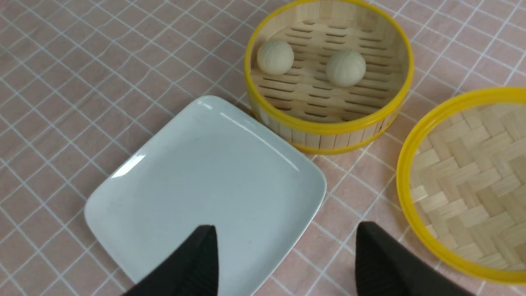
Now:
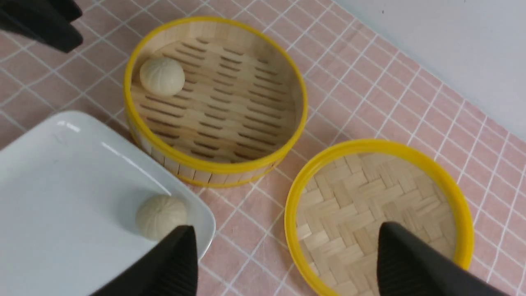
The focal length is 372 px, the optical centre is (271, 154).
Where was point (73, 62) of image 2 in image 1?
[207, 60]
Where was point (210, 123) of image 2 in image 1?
[318, 94]
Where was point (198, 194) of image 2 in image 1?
[311, 159]
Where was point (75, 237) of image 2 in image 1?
[214, 195]
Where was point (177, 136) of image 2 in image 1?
[290, 108]
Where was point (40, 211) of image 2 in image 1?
[188, 175]
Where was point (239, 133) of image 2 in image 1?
[345, 100]
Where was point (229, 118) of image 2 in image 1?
[335, 87]
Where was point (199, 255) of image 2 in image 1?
[315, 209]
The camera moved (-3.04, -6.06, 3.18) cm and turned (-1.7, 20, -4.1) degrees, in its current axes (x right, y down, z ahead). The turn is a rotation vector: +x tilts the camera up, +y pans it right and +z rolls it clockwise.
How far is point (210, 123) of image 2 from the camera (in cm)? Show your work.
Same point in image 1: (318, 94)
Lens distortion: small
Corrected for the turn = (318, 94) rotated by (1.7, -20, 4.1) degrees = (191, 80)
Parallax in y = 80 - 123 = -43 px
Pixels from centre = 80 - 154 = -74 px
Depth = (focal length * move down - pixels from centre * move ahead) / parallax = (372 * (-6.06) - (-74) * 3.18) / (-43) = (-2254.32 - (-235.32)) / (-43) = -2019 / (-43) = 47.0 cm
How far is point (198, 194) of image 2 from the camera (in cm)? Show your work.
Same point in image 1: (311, 159)
Lens distortion: small
Corrected for the turn = (311, 159) rotated by (1.7, -20, 4.1) degrees = (179, 146)
Parallax in y = 146 - 194 = -48 px
Pixels from centre = 146 - 154 = -8 px
Depth = (focal length * move down - pixels from centre * move ahead) / parallax = (372 * (-6.06) - (-8) * 3.18) / (-48) = (-2254.32 - (-25.44)) / (-48) = -2228.88 / (-48) = 46.4 cm
